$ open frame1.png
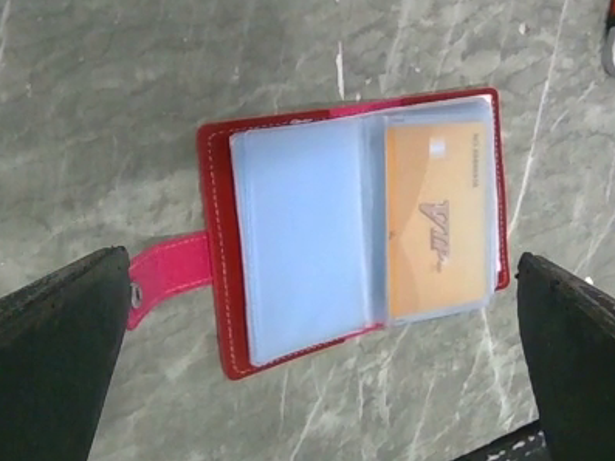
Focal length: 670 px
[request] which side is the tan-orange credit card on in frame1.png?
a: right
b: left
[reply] a: right
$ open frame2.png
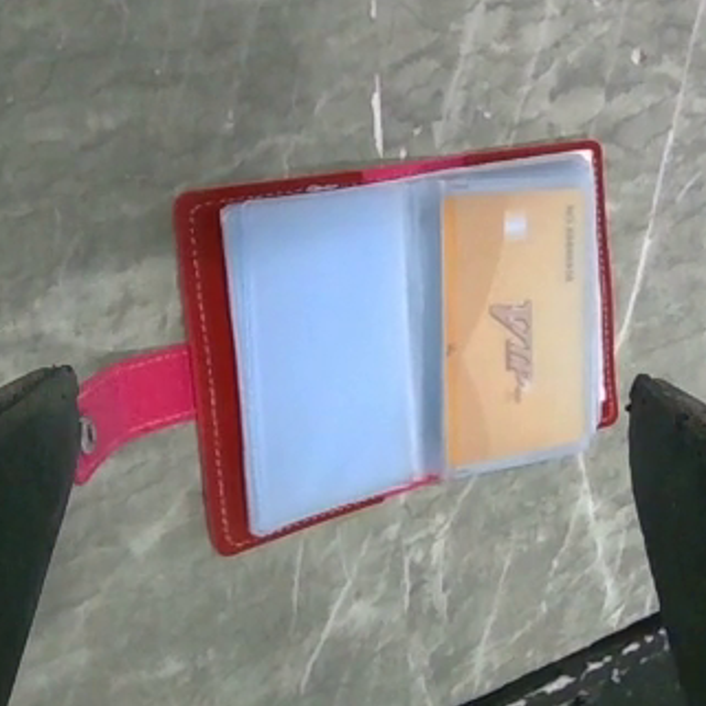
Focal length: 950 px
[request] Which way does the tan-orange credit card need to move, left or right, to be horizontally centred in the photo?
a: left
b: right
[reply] a: left
